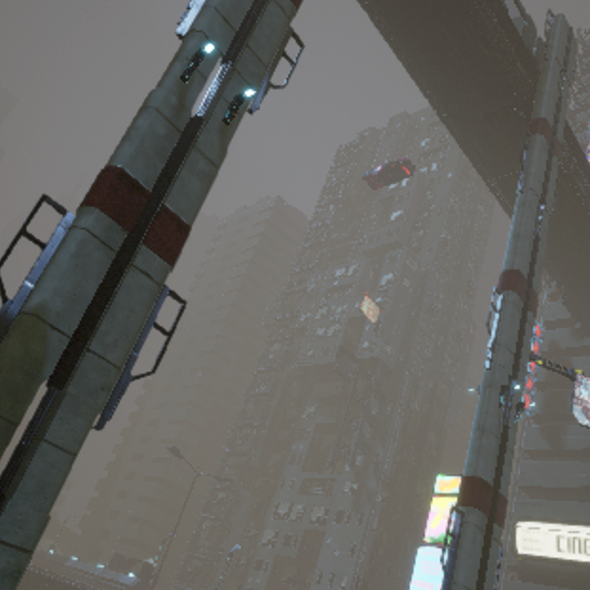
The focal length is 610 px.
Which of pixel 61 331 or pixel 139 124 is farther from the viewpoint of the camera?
pixel 139 124

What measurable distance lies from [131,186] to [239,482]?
59.7 meters

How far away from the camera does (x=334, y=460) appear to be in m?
60.0

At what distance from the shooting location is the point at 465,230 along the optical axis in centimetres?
8067

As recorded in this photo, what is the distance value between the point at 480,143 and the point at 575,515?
25909 millimetres

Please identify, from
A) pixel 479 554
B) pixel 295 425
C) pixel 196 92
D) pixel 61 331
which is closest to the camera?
pixel 61 331

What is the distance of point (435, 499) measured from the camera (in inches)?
859

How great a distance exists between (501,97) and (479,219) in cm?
4945

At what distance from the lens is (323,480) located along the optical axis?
63.1 metres

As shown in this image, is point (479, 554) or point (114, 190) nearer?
point (114, 190)

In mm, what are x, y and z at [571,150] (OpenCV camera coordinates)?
(15911, -8108, 36575)

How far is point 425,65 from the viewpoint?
112ft

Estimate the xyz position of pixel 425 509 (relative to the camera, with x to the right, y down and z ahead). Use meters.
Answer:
(13.75, 22.80, 62.62)

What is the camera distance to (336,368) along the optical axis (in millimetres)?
62520

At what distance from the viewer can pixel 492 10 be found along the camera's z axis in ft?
103

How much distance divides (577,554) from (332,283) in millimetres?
44261

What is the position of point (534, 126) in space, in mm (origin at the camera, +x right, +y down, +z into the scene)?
(11144, -7739, 29761)

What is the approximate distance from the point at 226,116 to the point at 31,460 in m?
8.95

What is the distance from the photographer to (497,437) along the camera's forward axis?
2170 centimetres

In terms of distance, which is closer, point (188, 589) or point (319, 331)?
point (188, 589)

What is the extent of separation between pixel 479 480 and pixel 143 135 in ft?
50.6

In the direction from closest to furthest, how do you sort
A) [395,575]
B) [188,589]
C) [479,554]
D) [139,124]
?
[139,124] → [479,554] → [395,575] → [188,589]

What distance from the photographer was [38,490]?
33.0 feet
